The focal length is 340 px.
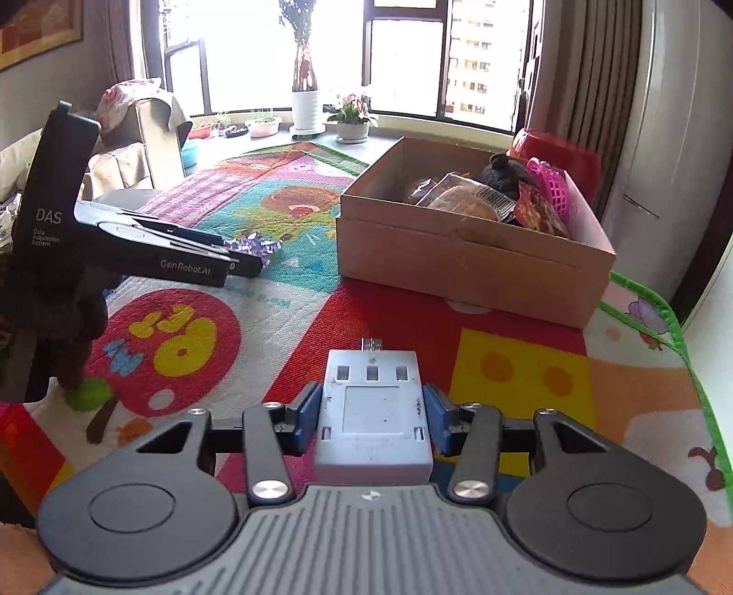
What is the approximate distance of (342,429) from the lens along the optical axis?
0.366 ft

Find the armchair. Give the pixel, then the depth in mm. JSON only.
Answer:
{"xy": [138, 133], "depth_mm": 1210}

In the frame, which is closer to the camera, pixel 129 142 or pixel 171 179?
pixel 129 142

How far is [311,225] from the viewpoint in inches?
13.01

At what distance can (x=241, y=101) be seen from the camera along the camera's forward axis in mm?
3004

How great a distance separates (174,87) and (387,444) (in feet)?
15.47

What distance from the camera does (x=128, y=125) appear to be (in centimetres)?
118.1

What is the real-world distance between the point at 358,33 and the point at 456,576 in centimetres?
333.0

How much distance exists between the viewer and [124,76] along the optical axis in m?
1.25

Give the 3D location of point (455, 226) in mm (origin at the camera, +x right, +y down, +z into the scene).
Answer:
(55, -54, 215)

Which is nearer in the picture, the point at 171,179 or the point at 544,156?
the point at 544,156

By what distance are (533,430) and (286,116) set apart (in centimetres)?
352.6

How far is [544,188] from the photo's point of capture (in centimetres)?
28.7

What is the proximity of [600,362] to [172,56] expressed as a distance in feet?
15.57

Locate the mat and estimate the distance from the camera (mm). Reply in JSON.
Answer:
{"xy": [518, 366], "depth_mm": 205}

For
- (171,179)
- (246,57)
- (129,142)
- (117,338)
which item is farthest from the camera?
(246,57)

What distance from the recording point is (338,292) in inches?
10.02

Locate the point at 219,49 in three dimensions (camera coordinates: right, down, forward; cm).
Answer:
(-162.4, -279.0, 261.0)

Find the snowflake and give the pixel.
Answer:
[254, 245]

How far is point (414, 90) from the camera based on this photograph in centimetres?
254.6

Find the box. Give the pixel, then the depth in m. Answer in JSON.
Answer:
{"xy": [472, 256], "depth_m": 0.225}
